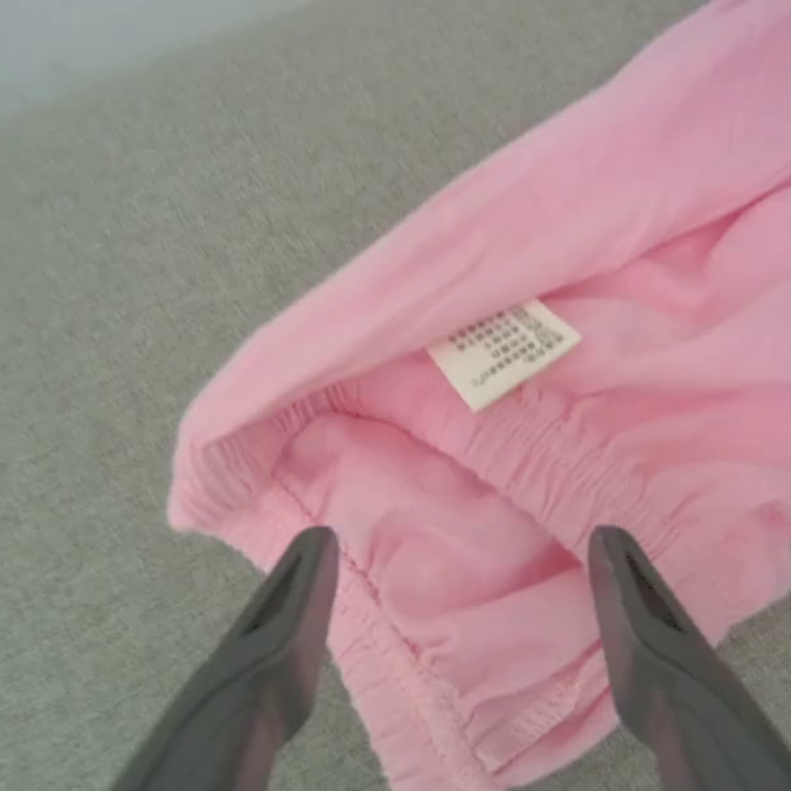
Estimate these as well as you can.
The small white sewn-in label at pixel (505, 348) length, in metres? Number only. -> 0.032
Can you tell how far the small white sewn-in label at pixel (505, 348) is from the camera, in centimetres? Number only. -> 15.8
